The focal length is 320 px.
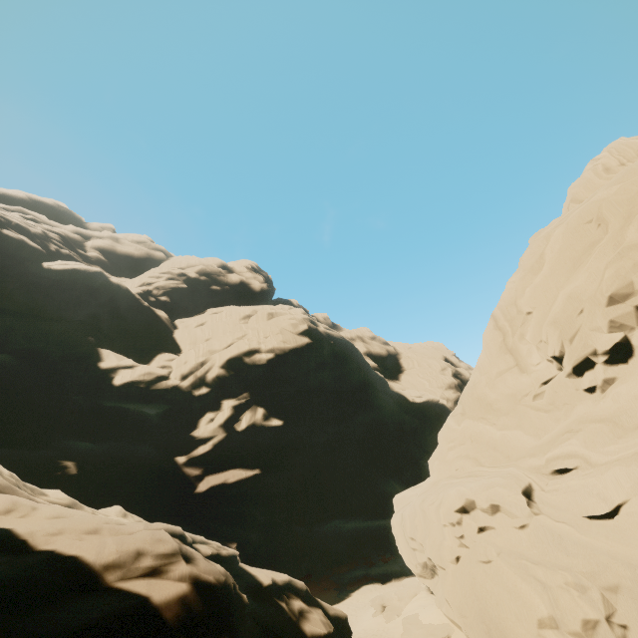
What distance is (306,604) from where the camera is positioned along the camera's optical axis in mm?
10531

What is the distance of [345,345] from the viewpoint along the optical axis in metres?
57.2

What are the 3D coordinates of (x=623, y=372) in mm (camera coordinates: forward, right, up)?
(15094, 14410, -2523)

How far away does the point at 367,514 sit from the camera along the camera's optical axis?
4050cm

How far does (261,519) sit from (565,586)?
34.1m

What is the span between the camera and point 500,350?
2158cm

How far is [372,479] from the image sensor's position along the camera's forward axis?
45.8 m

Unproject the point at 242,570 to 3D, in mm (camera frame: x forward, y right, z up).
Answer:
(10195, -2437, -8045)

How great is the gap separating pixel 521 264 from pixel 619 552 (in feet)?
56.9

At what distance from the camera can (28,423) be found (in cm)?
3033

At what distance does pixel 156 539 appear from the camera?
656cm

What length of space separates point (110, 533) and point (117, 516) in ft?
23.0

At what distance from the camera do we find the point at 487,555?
13859mm

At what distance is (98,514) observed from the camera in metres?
11.3

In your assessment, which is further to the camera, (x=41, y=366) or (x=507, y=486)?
(x=41, y=366)

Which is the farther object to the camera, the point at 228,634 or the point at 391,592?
the point at 391,592

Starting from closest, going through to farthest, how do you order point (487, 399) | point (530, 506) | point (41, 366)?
point (530, 506)
point (487, 399)
point (41, 366)

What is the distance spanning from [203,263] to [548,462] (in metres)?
68.8

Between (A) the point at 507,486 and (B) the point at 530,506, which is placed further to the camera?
(A) the point at 507,486

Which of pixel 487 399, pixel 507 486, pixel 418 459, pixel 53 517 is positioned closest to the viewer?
pixel 53 517

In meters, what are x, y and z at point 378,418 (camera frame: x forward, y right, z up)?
(55.84, 10.38, -17.36)

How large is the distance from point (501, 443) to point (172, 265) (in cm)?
6903

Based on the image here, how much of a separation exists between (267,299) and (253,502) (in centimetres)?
4946
